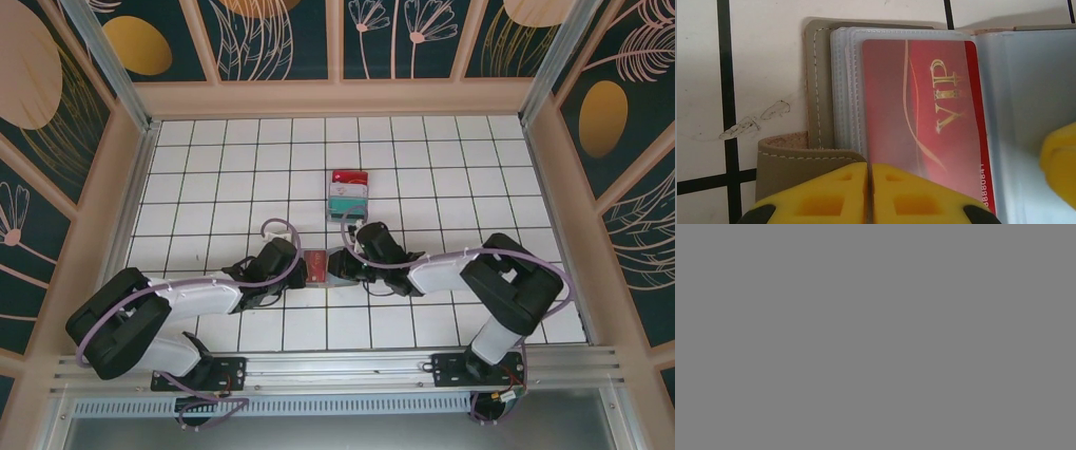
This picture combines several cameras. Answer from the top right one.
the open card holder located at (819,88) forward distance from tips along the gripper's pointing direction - 2 cm.
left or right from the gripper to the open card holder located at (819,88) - Left.
